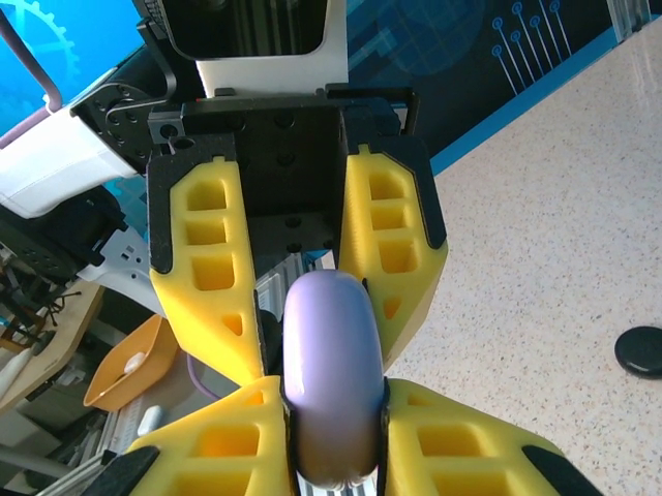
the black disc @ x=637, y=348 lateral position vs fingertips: 0.270 metres to the right
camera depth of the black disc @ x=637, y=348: 0.357 metres
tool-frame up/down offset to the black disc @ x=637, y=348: 0.163 metres down
